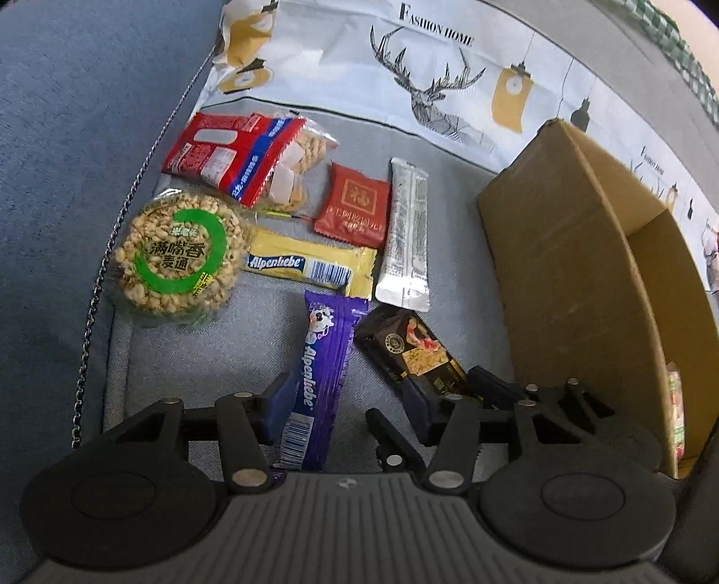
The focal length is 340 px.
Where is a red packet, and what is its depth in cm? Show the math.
Location: (353, 205)
Edges: (325, 197), (387, 219)
Span in pixels = √((387 - 325)² + (219 - 197)²) = 66 px
True span ≈ 5.1 cm
Depth = focal length × true span / span in pixels = 340 × 5.1 / 66 = 26.3 cm
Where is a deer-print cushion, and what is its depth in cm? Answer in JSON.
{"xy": [405, 68], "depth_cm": 38.2}
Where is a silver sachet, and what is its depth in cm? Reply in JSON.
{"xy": [405, 238], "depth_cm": 25.1}
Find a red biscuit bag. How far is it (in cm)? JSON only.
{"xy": [252, 155], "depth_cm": 18.5}
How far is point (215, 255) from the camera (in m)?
0.170
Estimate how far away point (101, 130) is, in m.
0.114
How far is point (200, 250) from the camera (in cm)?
16.8
